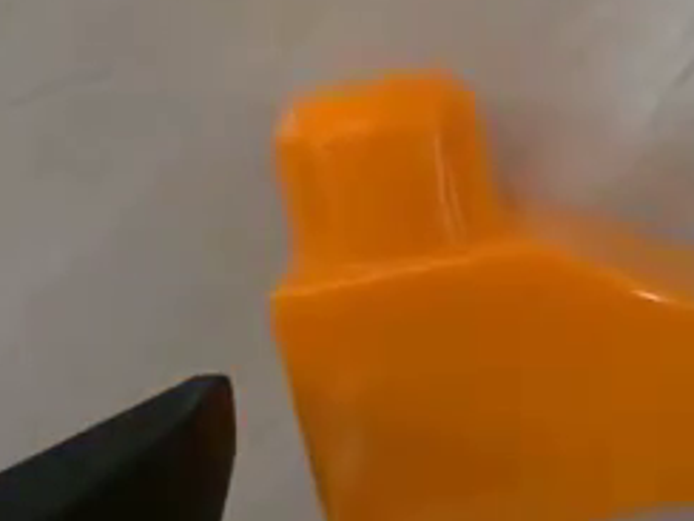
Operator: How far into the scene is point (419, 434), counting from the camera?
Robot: Approximately 107 millimeters
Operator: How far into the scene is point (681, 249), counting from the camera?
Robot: Approximately 130 millimeters
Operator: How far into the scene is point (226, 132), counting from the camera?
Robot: Approximately 136 millimeters
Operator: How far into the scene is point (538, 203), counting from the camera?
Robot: Approximately 132 millimeters
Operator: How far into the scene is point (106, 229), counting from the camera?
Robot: Approximately 142 millimeters
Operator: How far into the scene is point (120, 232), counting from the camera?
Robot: Approximately 142 millimeters
